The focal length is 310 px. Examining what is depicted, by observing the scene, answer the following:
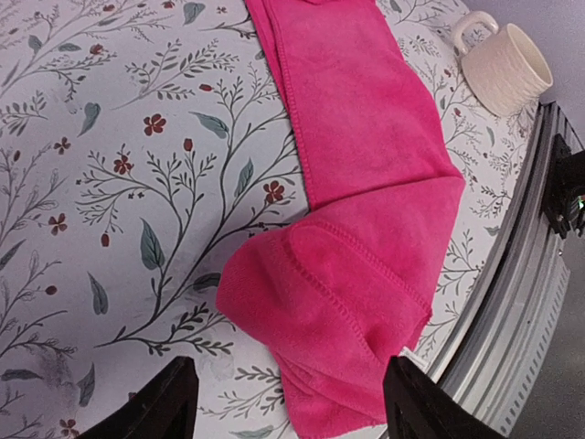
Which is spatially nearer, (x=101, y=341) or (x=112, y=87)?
(x=101, y=341)

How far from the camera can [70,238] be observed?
0.531 feet

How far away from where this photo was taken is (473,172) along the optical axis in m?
0.28

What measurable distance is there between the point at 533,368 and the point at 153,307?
0.39 m

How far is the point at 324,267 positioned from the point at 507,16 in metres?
0.60

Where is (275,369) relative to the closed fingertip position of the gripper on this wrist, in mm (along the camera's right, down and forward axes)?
(-9, 46, 88)

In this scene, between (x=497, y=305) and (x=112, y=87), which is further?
(x=497, y=305)

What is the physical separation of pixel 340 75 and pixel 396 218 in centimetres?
13.2

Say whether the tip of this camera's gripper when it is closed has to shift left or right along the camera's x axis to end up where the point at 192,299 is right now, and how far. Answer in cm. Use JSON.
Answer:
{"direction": "left", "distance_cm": 5.9}

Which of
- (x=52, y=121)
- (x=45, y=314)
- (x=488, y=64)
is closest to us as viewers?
(x=45, y=314)

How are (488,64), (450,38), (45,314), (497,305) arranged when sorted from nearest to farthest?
(45,314)
(497,305)
(488,64)
(450,38)

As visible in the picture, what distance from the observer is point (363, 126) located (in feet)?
0.79

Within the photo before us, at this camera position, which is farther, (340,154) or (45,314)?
(340,154)

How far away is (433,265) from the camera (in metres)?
0.21

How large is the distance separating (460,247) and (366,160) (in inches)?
4.72

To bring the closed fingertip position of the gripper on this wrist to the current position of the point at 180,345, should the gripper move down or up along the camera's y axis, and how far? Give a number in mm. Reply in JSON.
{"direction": "down", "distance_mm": 26}

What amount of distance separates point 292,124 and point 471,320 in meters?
0.24

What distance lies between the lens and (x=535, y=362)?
25.5 centimetres

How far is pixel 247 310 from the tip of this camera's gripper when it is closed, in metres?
0.07

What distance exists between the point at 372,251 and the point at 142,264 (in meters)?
0.15

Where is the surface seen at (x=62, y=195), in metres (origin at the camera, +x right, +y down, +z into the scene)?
(-0.147, -0.013, 0.165)

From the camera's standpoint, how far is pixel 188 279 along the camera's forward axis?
0.591 feet

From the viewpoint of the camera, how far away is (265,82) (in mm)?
229

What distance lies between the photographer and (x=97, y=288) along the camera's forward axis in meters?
0.16

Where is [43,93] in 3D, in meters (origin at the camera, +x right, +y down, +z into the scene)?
(-0.186, -0.092, 0.172)

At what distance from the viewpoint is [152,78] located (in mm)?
202

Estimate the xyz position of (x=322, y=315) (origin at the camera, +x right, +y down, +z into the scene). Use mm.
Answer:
(17, 52, 154)
